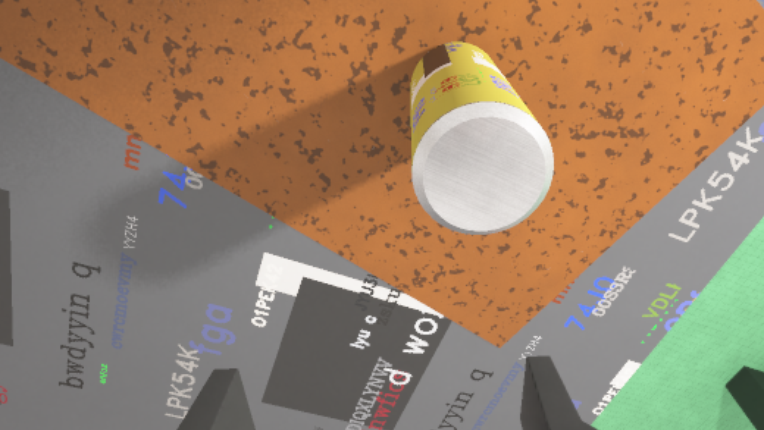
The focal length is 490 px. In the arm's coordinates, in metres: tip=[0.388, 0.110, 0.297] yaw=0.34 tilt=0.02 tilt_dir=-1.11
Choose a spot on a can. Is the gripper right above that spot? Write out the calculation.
Can: pixel (475, 144)
Where the gripper would land: (399, 136)
Error right in the picture ~ 0.031 m
Error up in the picture ~ 0.042 m
Picture right, in the arm's axes = (cos(yaw), sin(yaw)) = (cos(0.34), sin(0.34)) = (0.943, 0.333)
Picture up, in the arm's axes = (-sin(yaw), cos(yaw)) = (-0.333, 0.943)
Move = error right * picture right + error up * picture up = 0.031 * (0.943, 0.333) + 0.042 * (-0.333, 0.943) = (0.015, 0.050) m
Goal = tip + move = (0.388, 0.110) + (0.015, 0.050) = (0.403, 0.160) m
Length of the move = sqrt(0.015**2 + 0.050**2) = 0.052 m
Lined up (within 0.02 m)? 0.052 >= 0.02, so no
